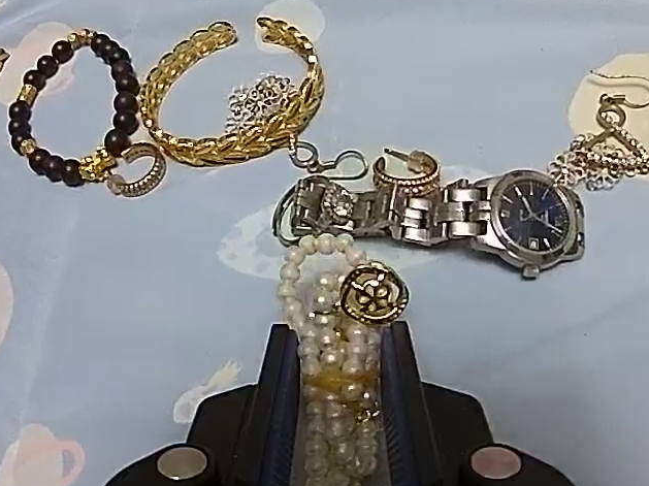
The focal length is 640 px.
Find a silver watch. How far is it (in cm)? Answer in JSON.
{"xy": [522, 217], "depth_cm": 14.7}
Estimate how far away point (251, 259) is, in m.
0.161
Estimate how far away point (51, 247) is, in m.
0.177
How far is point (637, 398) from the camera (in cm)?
12.2
